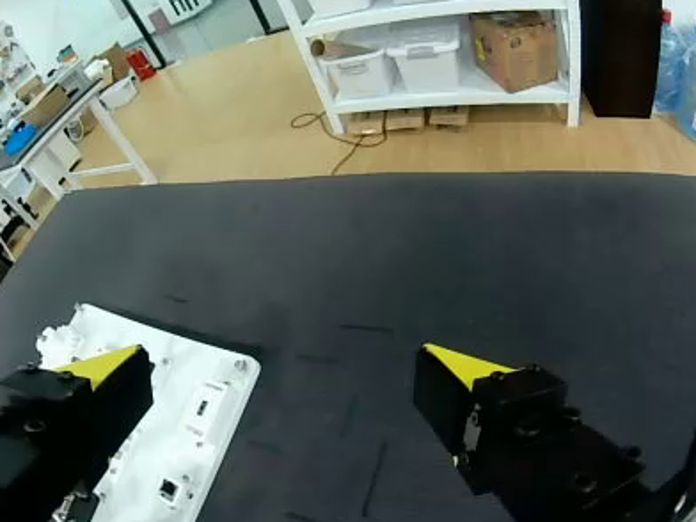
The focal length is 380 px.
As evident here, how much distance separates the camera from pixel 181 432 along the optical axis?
279 millimetres

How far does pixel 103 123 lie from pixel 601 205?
6.933ft

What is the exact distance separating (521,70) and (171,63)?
11.762 feet

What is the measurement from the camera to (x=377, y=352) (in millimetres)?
290

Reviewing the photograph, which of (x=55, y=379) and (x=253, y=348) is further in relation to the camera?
(x=253, y=348)

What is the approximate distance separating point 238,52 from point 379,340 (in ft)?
10.95

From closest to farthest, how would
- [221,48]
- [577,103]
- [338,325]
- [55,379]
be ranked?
[55,379] < [338,325] < [577,103] < [221,48]

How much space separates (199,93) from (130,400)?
2.96 m

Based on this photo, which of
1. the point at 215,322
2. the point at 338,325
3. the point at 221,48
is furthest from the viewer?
the point at 221,48

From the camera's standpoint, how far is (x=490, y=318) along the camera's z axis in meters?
0.28

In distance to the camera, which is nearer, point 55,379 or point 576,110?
point 55,379

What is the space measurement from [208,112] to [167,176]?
619 millimetres

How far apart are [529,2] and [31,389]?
57.90 inches

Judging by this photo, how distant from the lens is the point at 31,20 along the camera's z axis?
2278mm

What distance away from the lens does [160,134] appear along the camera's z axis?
230.1 centimetres

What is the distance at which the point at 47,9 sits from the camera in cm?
240.1

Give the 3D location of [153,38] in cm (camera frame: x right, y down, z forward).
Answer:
(-195.9, -228.5, 299.0)

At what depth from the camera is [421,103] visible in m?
1.46

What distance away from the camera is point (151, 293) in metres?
0.40

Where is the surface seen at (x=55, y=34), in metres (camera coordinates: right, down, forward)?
(-3.204, -2.486, 2.655)

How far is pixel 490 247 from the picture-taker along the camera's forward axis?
31.4 centimetres

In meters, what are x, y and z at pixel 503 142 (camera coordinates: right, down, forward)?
(0.623, -0.444, 1.340)

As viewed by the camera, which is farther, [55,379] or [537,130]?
[537,130]
